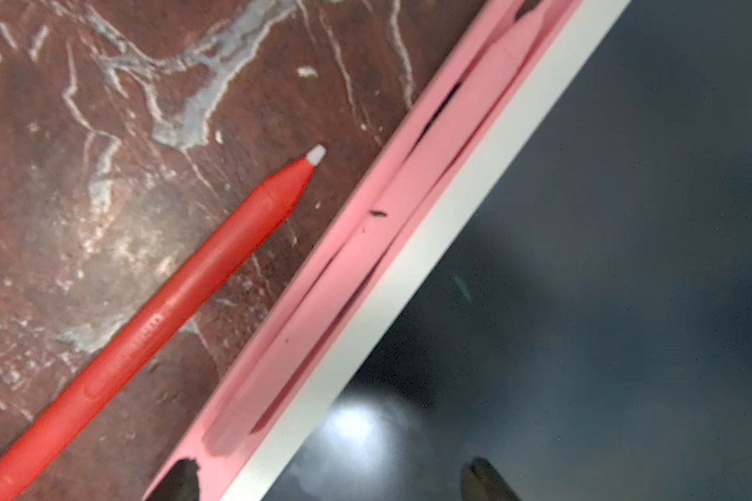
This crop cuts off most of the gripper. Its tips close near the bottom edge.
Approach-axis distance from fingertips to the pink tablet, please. 3.2 cm
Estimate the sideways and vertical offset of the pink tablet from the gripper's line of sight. right by 7.6 cm, up by 2.7 cm
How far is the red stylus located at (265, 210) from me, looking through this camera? 10.1 cm
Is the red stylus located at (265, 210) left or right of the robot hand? left
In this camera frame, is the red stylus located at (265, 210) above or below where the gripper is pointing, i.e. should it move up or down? up
